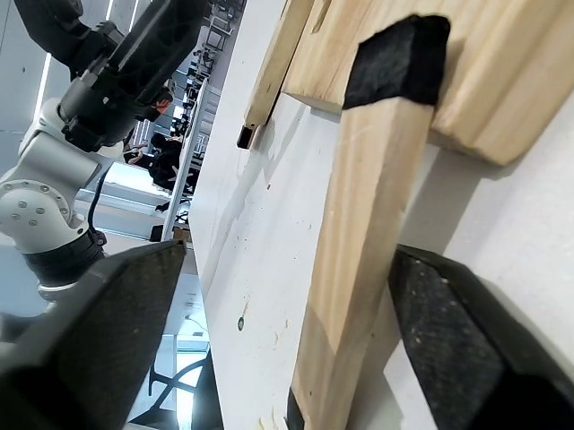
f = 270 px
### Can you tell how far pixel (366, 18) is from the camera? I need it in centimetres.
Roughly 11.4 centimetres.

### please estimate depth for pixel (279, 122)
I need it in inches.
Roughly 8.7 inches.

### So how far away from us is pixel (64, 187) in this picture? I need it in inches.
The camera is 10.7 inches from pixel (64, 187).

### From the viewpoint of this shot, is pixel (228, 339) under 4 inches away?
Nope

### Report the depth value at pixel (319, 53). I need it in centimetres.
Estimated at 14.5 centimetres.

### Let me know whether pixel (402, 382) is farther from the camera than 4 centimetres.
Yep

